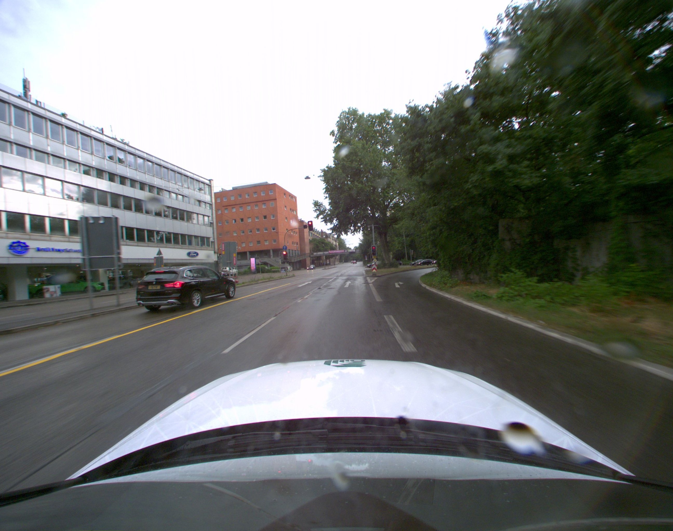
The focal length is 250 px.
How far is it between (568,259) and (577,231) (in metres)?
1.51

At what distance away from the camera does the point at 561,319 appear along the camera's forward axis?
5289 mm

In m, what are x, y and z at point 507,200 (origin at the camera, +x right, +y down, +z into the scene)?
(9.53, -3.62, 14.42)

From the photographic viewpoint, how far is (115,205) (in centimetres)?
3124

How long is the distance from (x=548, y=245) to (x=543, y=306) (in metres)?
5.61

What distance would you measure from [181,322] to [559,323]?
30.3 ft

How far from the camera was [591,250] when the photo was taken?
928cm

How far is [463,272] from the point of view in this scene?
16.0 m

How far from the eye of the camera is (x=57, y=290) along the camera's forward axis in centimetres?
2273

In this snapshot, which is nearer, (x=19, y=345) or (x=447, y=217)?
(x=19, y=345)

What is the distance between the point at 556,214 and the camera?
366 inches

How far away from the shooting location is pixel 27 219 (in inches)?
822

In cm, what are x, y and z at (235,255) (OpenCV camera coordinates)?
(-846, -68, 2009)

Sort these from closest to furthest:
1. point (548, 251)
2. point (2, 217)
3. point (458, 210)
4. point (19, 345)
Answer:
point (19, 345), point (548, 251), point (458, 210), point (2, 217)

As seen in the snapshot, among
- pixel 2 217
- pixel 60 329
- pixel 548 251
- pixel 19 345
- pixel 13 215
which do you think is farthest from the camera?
pixel 13 215

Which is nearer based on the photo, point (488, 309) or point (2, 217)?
point (488, 309)

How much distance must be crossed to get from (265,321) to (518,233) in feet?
37.7

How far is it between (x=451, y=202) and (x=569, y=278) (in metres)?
5.41

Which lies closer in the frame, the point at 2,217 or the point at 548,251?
the point at 548,251

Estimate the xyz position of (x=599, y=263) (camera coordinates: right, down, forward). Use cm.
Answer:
(920, -2, 898)

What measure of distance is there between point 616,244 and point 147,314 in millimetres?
14535

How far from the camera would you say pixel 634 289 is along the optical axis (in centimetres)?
657

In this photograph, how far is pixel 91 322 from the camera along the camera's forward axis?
784cm
